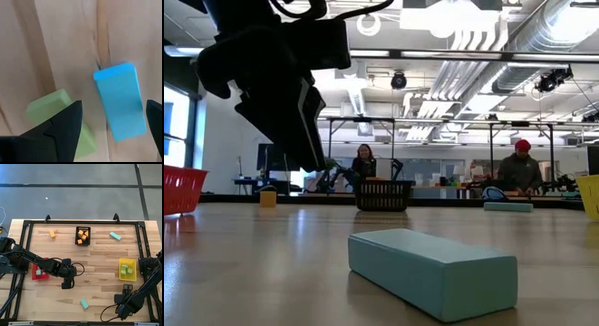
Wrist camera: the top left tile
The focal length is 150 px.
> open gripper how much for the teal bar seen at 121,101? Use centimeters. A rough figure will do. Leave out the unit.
3
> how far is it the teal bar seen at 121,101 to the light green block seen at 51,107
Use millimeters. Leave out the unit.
53
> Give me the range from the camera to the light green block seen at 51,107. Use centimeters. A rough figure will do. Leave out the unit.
11
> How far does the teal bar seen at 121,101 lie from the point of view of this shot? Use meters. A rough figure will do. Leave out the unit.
0.11
